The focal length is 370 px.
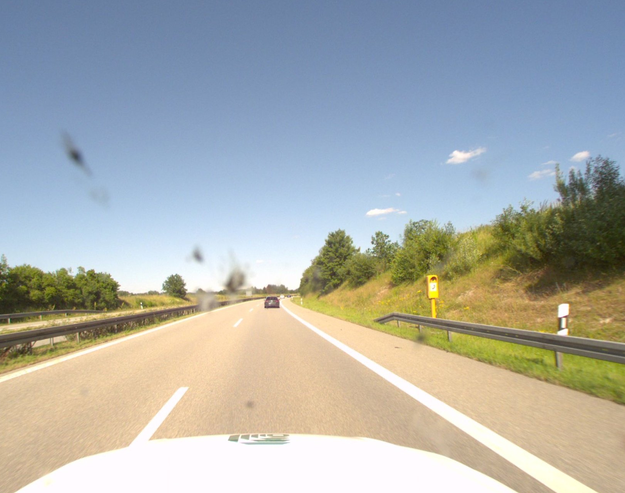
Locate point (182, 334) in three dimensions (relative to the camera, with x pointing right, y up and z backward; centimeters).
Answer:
(-526, -347, -1413)

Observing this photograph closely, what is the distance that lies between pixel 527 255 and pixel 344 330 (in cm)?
921

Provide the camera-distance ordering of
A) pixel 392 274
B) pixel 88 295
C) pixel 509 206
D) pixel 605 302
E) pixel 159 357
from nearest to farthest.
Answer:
pixel 159 357, pixel 605 302, pixel 509 206, pixel 392 274, pixel 88 295

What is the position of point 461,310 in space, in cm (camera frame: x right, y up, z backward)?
(713, -321, -1955)

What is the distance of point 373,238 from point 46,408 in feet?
155

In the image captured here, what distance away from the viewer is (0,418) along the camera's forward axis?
395 centimetres

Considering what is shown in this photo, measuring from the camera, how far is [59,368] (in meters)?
7.13

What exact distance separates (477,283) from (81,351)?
19.5 metres

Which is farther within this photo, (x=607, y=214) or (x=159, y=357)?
(x=607, y=214)

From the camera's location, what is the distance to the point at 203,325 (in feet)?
60.1

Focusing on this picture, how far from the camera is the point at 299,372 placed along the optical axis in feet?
23.1

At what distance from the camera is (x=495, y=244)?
25.0 meters

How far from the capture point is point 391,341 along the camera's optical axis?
12.0 meters

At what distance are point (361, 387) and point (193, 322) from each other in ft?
52.1

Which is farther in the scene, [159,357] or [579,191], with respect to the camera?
[579,191]

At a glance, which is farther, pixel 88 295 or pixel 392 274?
pixel 88 295

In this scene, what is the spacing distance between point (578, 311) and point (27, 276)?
145ft

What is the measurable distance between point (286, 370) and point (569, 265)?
13.5 m

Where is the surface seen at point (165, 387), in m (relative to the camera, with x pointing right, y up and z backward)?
(-2.43, -2.30, -5.63)

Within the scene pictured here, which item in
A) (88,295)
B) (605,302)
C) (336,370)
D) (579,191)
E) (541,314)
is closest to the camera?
(336,370)

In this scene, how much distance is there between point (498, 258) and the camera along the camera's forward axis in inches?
890

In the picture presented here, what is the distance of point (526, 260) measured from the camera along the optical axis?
18980 millimetres

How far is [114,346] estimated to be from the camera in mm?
10594
